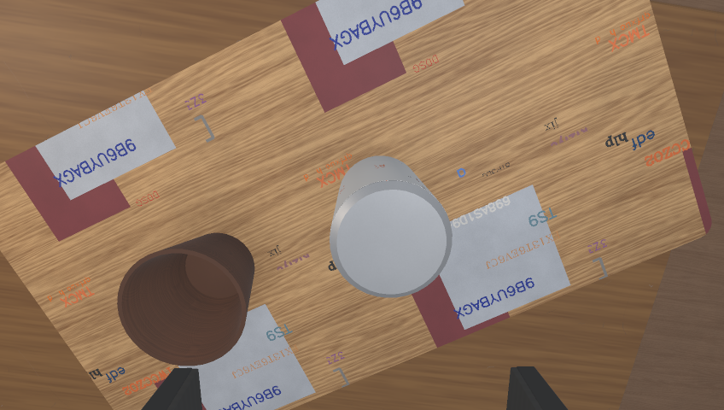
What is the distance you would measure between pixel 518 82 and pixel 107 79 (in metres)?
0.31

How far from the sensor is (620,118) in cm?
32.5

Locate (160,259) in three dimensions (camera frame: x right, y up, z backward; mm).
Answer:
(-144, -39, -296)

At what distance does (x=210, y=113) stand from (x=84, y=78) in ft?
0.32

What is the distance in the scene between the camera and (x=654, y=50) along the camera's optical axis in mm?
314

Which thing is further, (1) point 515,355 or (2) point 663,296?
(2) point 663,296

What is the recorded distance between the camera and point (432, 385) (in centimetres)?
37.9

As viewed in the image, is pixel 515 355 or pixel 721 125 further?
pixel 721 125

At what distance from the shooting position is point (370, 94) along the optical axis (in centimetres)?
31.9

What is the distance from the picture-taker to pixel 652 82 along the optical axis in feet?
1.05

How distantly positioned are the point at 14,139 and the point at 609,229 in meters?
0.48

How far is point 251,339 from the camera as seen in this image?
1.201ft

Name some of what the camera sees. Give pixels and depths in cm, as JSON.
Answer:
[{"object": "can", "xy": [388, 230], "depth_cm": 21.7}, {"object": "cup", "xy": [188, 300], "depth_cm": 33.6}]

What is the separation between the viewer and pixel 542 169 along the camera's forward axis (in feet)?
1.10

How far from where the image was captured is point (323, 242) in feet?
1.14

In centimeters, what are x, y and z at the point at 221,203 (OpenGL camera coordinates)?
(-11.4, 0.1, -33.8)

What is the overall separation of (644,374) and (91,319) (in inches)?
66.80

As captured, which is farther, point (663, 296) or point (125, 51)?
point (663, 296)
